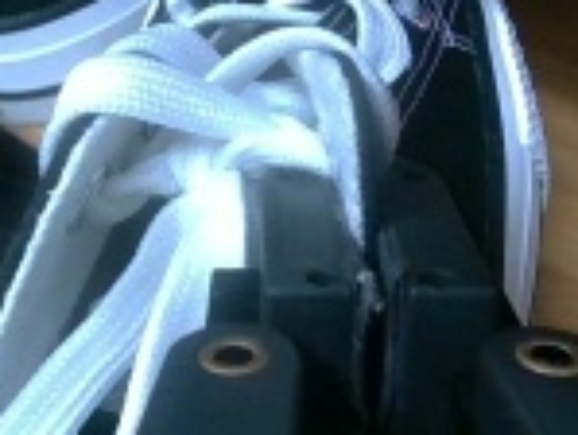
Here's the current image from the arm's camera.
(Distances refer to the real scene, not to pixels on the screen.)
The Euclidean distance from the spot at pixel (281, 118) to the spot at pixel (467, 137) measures 0.032 metres.
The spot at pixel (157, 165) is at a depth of 0.128 metres.
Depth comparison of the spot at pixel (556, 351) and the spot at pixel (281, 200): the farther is the spot at pixel (281, 200).
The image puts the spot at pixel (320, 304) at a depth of 0.081 metres.
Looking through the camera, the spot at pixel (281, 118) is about 0.123 metres away.
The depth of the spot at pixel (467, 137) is 0.136 metres.
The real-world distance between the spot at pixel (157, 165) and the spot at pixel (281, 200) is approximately 0.033 metres.
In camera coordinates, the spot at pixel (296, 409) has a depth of 0.067 metres.
